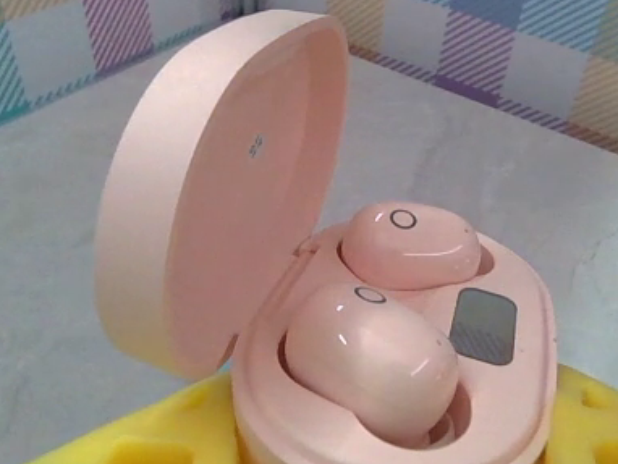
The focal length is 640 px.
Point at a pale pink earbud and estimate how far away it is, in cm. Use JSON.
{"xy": [359, 348], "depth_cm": 6.9}
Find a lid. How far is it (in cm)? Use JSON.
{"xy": [224, 162], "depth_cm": 7.1}
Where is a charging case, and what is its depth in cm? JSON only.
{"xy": [212, 253], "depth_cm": 7.3}
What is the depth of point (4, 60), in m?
0.612
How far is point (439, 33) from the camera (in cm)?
79.8
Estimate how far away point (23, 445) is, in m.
0.360
